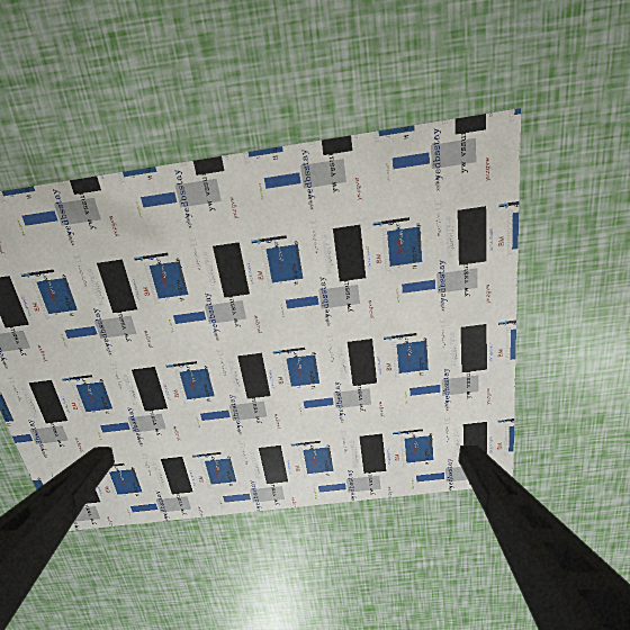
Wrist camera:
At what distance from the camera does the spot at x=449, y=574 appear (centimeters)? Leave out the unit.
26.0
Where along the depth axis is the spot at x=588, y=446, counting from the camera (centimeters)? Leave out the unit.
22.6
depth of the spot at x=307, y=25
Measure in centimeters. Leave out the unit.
16.2
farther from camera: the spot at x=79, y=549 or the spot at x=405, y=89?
spot at x=79, y=549
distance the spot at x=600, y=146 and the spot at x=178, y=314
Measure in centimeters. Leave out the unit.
22.0
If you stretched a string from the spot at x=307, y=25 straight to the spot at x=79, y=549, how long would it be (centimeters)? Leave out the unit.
33.6
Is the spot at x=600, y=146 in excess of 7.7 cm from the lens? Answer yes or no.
Yes.
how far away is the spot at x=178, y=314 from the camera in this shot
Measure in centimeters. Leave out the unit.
20.3
